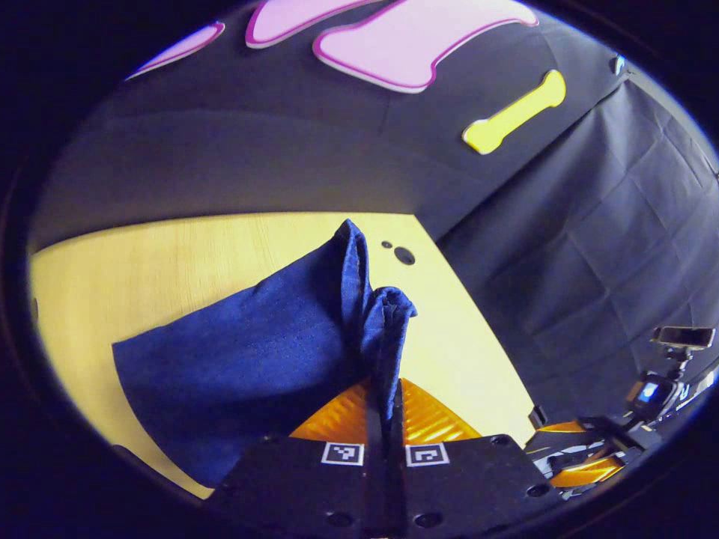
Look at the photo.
Looking through the camera, point (x=360, y=445) is about 6.6 centimetres away.
The estimated depth of point (x=457, y=449) from the camera is 5.6 centimetres.
Of point (x=440, y=431) and point (x=425, y=402), nearest the camera position is point (x=440, y=431).
The camera's distance to point (x=326, y=413) comes out to 9.5 centimetres.
